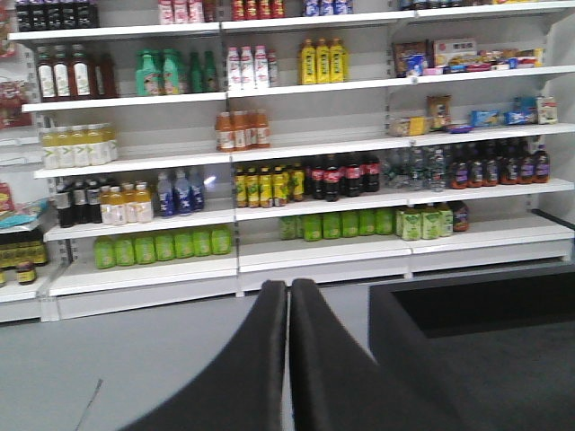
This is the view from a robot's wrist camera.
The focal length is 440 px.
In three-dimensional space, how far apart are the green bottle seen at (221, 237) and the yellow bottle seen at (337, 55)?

Roughly 42.5 in in a straight line.

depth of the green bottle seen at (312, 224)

It's 95.0 in away.

